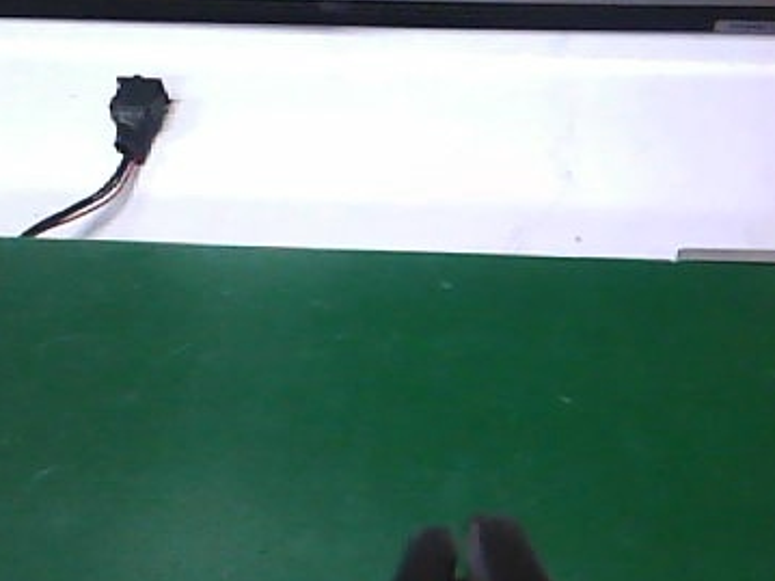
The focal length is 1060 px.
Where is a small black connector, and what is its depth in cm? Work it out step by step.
Pixel: (139, 106)
Edge pixels: (121, 152), (150, 77)
Size in the image = √((150 - 121)² + (152 - 77)²) = 80 px
Physical size ≈ 3.8 cm
Depth = focal length · physical size / size in the image = 1060 · 3.8 / 80 = 50.4 cm
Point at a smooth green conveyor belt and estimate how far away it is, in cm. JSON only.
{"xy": [80, 471], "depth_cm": 31.4}
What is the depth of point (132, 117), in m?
0.465
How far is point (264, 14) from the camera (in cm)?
50.8
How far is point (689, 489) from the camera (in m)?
0.296
